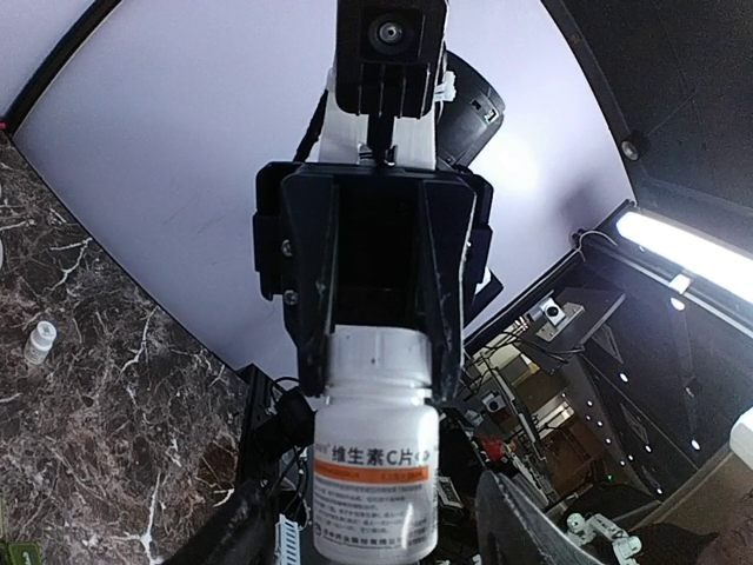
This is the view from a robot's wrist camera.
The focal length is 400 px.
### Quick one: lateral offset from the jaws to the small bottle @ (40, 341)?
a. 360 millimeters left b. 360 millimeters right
a. 360 millimeters left

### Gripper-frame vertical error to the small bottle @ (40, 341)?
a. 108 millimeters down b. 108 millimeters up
a. 108 millimeters down

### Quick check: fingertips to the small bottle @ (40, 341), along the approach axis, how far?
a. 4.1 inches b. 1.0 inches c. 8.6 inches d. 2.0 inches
c. 8.6 inches

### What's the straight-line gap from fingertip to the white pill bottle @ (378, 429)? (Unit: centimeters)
2.0 centimeters

